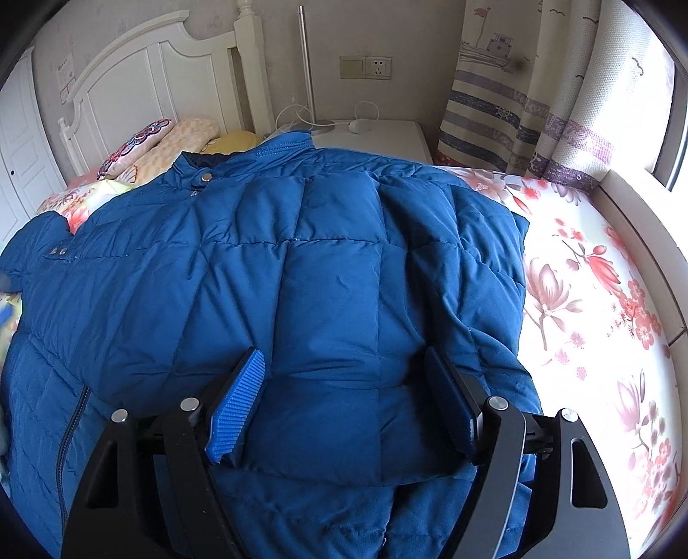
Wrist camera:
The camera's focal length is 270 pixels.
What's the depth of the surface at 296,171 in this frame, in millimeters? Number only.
213
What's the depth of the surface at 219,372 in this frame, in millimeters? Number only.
105
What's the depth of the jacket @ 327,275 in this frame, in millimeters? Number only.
132
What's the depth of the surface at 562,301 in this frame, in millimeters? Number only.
145
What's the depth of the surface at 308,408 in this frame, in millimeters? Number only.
96
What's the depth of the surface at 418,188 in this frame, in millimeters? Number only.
173
